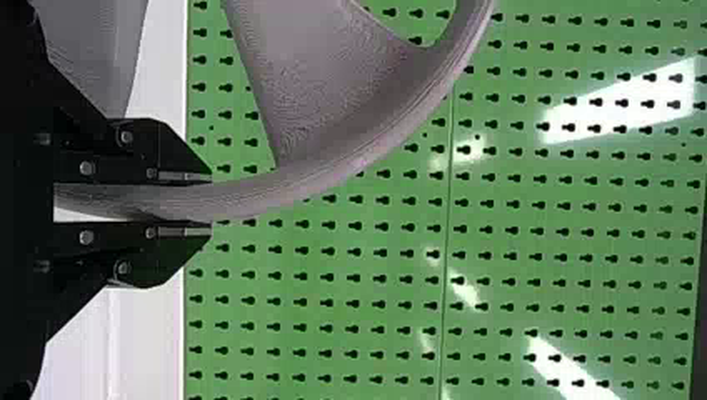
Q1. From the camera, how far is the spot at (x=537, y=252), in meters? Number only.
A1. 0.688

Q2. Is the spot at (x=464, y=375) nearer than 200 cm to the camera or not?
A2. yes

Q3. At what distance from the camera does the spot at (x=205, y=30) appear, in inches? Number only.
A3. 26.1

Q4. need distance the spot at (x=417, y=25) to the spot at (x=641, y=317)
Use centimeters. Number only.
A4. 71.1

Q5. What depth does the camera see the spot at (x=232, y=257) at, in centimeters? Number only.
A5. 68.1

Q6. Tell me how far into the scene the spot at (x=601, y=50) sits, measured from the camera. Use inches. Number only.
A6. 26.6

